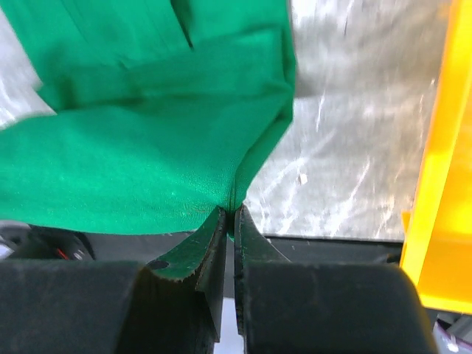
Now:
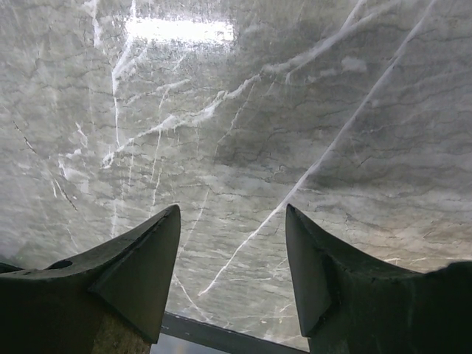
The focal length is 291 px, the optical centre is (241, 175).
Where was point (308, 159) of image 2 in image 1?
out of view
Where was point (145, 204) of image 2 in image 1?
out of view
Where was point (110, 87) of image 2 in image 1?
out of view
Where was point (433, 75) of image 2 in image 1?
out of view
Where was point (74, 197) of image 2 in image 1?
out of view
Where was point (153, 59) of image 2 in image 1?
out of view
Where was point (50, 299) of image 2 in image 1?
on the gripper
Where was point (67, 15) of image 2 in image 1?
out of view
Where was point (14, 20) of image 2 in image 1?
out of view
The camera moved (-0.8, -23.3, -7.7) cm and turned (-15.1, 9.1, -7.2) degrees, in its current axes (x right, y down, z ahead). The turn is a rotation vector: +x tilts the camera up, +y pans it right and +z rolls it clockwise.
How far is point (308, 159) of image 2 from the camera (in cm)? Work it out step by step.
In image 1: out of view, so can't triangulate
Depth ≈ 14.3 cm
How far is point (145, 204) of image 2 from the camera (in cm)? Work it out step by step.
In image 1: out of view, so can't triangulate
Depth ≈ 21.6 cm
